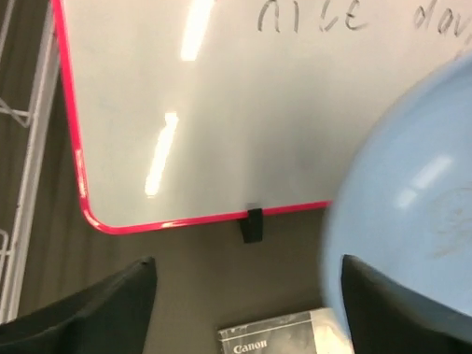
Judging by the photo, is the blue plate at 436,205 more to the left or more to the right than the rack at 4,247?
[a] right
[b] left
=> [a]
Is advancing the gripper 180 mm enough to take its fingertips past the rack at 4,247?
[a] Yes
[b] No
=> [a]
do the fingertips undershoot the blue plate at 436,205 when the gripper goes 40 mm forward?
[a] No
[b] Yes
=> [b]
